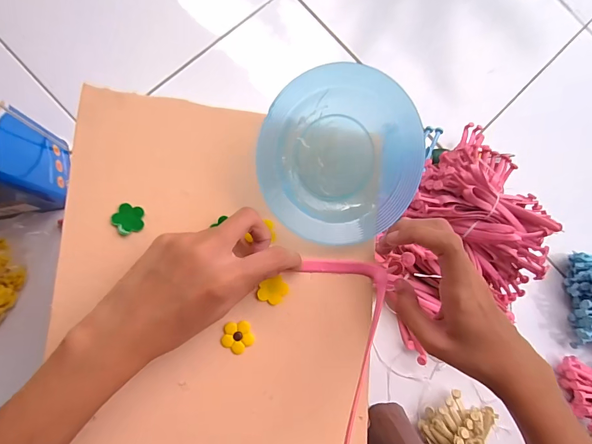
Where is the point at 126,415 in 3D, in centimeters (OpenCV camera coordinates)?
(-12.1, 13.9, 24.9)

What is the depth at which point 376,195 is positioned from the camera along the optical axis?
0.287 metres

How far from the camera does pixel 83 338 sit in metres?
0.208

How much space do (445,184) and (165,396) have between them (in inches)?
15.72

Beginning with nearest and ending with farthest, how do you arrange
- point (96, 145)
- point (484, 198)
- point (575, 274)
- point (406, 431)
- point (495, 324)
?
point (495, 324)
point (96, 145)
point (406, 431)
point (484, 198)
point (575, 274)

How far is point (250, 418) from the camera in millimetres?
254

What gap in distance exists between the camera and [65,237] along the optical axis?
0.257 meters

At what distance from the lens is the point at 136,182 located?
0.874 feet

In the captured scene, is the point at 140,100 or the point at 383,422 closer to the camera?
the point at 140,100

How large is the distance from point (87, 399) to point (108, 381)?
1.4 cm

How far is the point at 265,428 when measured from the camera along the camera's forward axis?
9.92 inches

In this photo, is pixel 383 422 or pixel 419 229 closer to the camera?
pixel 419 229

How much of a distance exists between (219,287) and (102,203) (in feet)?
0.405

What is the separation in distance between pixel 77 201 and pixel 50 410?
14.0 cm

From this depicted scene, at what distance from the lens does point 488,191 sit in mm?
455

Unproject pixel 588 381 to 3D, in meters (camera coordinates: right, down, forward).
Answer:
(0.426, 0.232, 0.505)

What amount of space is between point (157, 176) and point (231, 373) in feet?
0.525

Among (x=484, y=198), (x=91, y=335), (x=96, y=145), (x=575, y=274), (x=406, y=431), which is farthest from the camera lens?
(x=575, y=274)

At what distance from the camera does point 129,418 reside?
248 mm

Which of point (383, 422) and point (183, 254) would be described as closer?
point (183, 254)

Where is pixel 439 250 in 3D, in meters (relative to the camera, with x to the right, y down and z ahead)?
(0.092, 0.018, 0.222)

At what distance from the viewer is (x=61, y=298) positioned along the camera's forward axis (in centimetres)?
25.0

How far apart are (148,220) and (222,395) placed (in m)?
0.143
